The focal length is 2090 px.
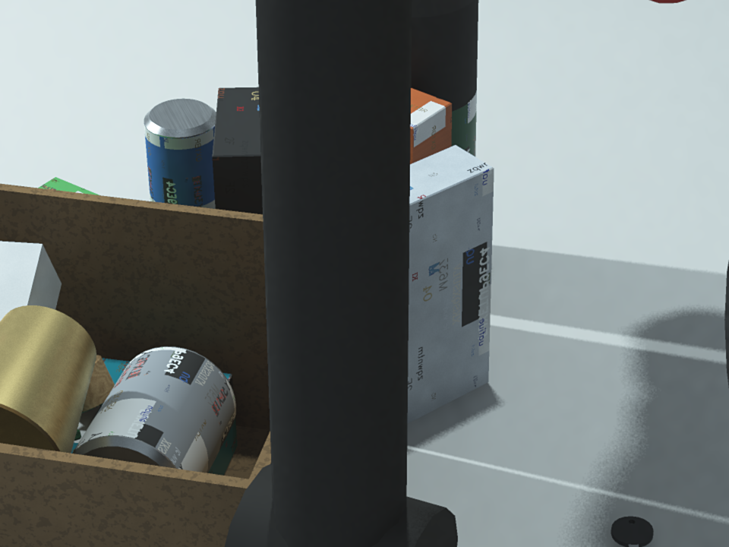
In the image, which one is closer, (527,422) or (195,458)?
(195,458)

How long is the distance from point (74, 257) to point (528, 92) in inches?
22.08

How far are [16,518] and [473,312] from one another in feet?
1.262

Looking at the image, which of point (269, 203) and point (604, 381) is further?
point (604, 381)

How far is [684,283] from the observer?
1552mm

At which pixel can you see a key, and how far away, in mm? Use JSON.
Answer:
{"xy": [632, 532], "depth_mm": 1318}

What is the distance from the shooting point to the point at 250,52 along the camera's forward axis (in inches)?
73.26

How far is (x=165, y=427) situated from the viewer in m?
1.191

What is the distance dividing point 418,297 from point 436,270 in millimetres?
21

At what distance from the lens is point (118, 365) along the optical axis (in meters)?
1.372

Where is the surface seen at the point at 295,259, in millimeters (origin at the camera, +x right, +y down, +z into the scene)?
(-30, -6, 907)

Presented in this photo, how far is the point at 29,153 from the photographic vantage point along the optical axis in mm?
1721

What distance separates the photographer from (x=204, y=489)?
3.629 ft

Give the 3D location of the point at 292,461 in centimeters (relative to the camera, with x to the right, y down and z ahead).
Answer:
(-3.3, 8.7, 97.0)

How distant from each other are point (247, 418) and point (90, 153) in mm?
397

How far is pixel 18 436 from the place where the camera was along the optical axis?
1210mm

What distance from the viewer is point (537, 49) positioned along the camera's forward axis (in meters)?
1.860

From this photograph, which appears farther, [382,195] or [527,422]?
[527,422]
